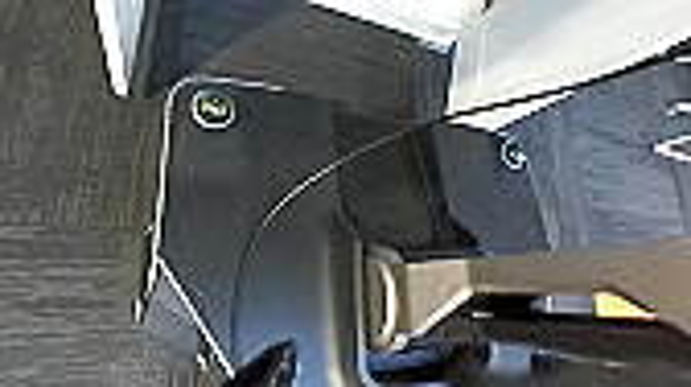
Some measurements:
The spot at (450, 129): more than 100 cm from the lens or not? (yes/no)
No
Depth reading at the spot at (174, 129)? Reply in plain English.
About 44.3 cm from the camera.
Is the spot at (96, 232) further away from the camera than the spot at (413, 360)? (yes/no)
Yes
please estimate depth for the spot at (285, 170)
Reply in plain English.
The spot at (285, 170) sits about 49.0 cm away.
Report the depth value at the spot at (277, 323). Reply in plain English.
The depth is 41.7 cm.
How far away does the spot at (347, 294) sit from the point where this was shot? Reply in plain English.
It's roughly 44.4 cm from the lens.
